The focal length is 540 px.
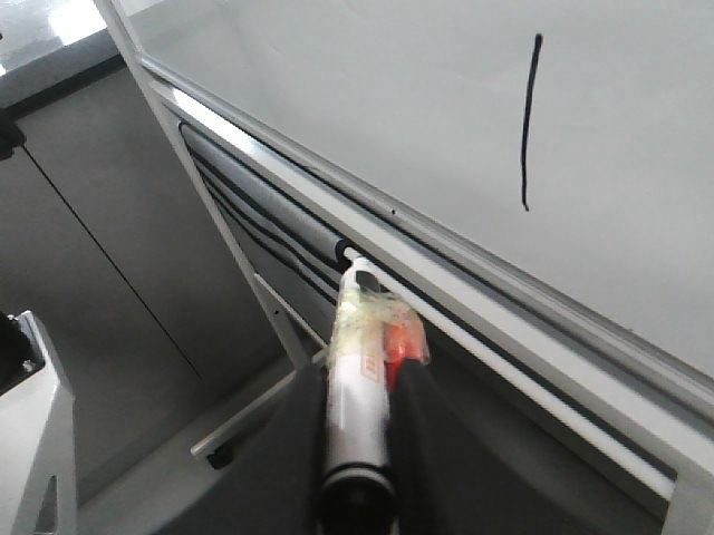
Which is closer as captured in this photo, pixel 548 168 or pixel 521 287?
pixel 548 168

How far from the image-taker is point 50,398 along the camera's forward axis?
422 mm

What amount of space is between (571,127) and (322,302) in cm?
47.5

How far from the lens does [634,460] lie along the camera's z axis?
293 millimetres

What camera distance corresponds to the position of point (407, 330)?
0.485 feet

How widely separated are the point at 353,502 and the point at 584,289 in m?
0.198

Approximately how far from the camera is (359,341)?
0.420ft

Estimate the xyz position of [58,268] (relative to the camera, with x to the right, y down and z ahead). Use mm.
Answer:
(-492, 20, 894)

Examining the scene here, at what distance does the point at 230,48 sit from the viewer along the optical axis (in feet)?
1.373

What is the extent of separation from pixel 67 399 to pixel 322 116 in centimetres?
30.1

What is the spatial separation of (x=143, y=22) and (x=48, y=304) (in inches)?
21.52

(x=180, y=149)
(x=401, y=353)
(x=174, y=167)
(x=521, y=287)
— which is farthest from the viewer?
(x=174, y=167)

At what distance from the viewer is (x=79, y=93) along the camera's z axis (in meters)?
0.788

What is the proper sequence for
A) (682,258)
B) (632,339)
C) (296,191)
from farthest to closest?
(296,191), (632,339), (682,258)

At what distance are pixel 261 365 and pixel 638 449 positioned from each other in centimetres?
108.7

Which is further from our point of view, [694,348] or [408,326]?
[694,348]

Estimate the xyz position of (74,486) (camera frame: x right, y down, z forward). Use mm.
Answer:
(-231, 186, 444)

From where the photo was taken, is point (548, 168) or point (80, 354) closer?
point (548, 168)

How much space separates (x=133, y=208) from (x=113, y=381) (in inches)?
14.78

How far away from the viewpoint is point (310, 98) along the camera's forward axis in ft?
1.155

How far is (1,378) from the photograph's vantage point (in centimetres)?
42.1

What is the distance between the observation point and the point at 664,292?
21.3 cm

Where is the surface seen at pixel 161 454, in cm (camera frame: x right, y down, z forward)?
(-45.2, 44.8, 124.2)
